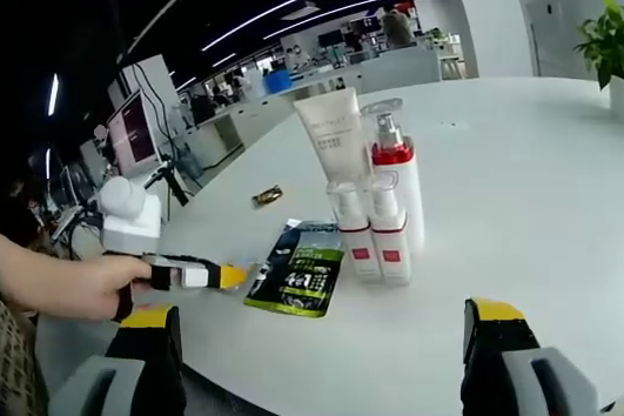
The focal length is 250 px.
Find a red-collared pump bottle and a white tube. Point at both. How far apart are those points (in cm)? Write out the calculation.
Red-collared pump bottle: pixel (391, 149), depth: about 20.6 cm
White tube: pixel (329, 115), depth: about 21.9 cm
Offset in the image plane: about 6.3 cm
Depth offset = 21.9 - 20.6 = 1.3 cm
Distance = sqrt(offset in the image plane^2 + depth offset^2) = sqrt(6.3^2 + 1.3^2) = 6.4 cm
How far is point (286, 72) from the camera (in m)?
2.73
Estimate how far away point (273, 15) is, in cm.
422.9
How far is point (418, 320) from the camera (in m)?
0.20
